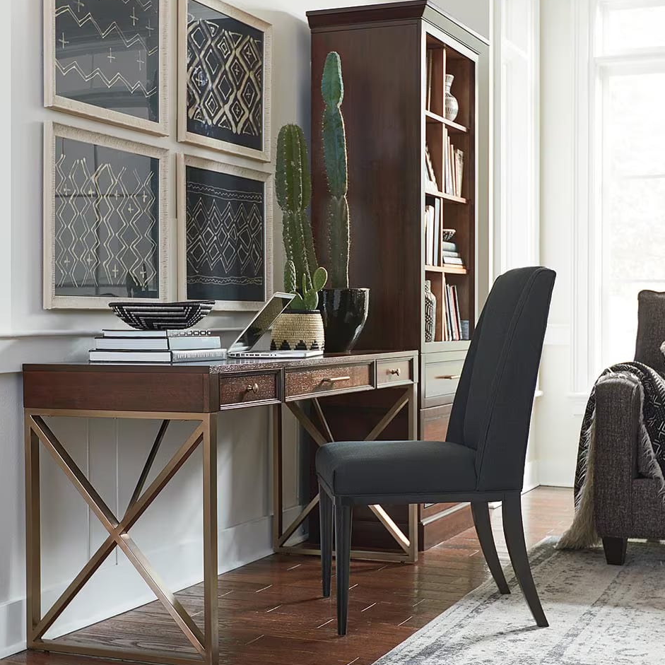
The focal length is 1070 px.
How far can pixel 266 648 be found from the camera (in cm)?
278

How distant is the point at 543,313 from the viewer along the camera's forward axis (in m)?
2.91

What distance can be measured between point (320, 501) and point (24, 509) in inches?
35.2

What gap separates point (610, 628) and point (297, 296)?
4.65ft

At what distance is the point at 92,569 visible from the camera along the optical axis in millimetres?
2761

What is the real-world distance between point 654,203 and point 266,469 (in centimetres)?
285

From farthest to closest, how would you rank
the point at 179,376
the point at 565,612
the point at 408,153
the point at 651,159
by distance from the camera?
the point at 651,159, the point at 408,153, the point at 565,612, the point at 179,376

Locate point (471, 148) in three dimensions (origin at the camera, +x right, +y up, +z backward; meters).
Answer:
(0.60, 0.79, -4.56)

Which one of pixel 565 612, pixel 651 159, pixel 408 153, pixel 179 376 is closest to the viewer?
pixel 179 376

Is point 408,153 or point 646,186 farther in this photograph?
point 646,186

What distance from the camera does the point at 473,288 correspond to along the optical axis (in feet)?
15.1

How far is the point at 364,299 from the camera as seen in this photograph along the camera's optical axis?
377cm

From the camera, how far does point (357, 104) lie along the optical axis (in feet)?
13.4

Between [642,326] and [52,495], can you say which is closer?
[52,495]

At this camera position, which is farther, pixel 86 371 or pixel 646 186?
pixel 646 186

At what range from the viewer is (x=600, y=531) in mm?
3712

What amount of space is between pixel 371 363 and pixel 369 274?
622 millimetres

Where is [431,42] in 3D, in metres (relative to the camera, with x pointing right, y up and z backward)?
(0.39, 1.14, -4.20)

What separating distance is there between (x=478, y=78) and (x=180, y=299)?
2.19 metres

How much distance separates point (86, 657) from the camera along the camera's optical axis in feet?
8.99

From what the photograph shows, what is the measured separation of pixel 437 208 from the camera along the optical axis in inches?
167

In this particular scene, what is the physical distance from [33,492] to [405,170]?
1928mm

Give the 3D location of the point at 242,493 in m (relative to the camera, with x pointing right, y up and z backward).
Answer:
(-0.32, -0.58, -3.85)
